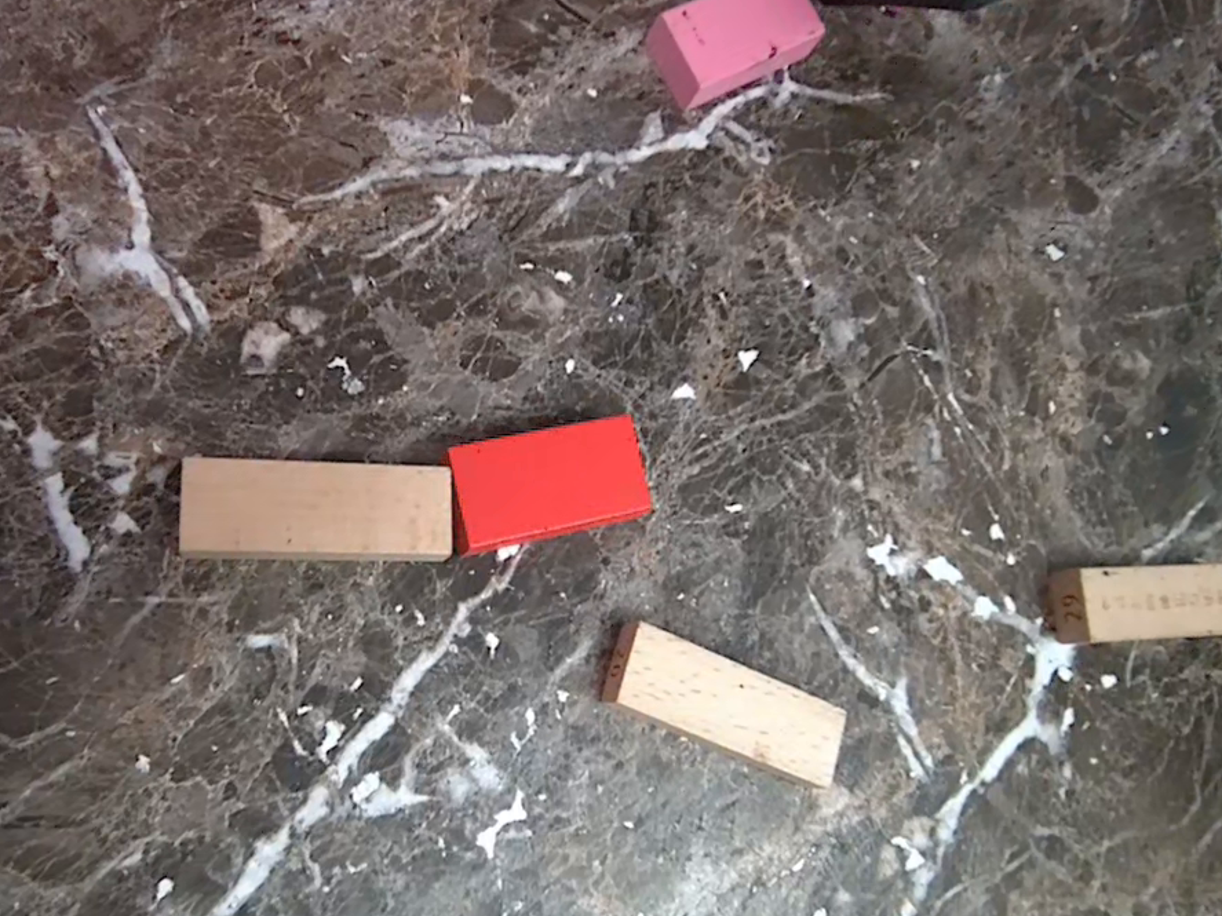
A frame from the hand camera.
Question: What's your best estimate of how long the red block located at column 537, row 485 is?
[a] 6.0 centimetres
[b] 2.9 centimetres
[c] 25.3 centimetres
[d] 12.4 centimetres
Answer: [a] 6.0 centimetres

Question: width of the red block located at column 537, row 485?
[a] 3.0 centimetres
[b] 4.7 centimetres
Answer: [a] 3.0 centimetres

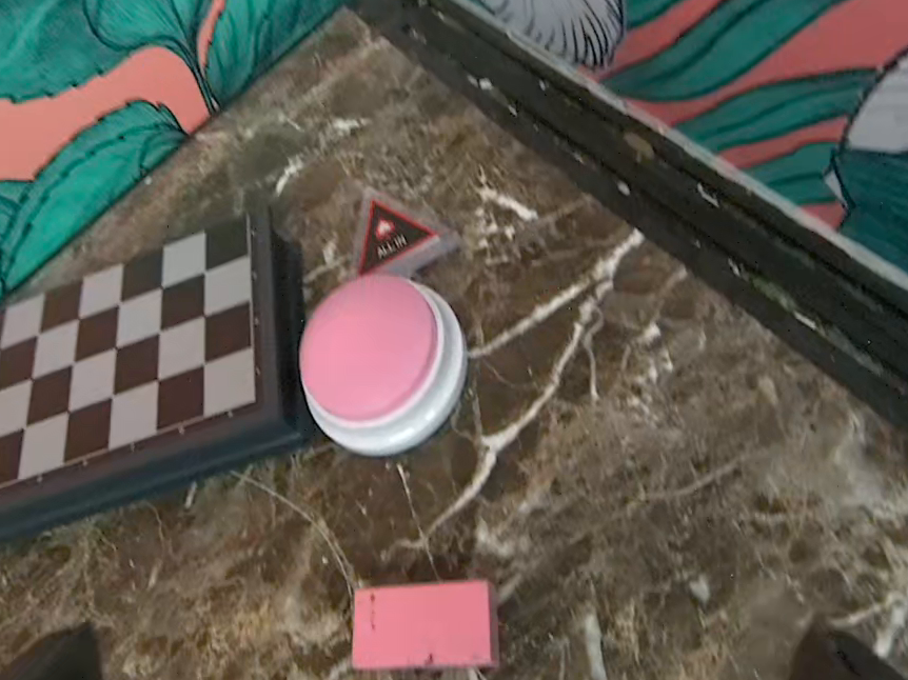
Question: What's your best estimate of how long the pink block located at column 422, row 626 is?
[a] 10.5 centimetres
[b] 6.1 centimetres
Answer: [b] 6.1 centimetres

Question: width of the pink-topped round button?
[a] 4.0 centimetres
[b] 6.9 centimetres
[c] 1.3 centimetres
[d] 2.3 centimetres
Answer: [b] 6.9 centimetres

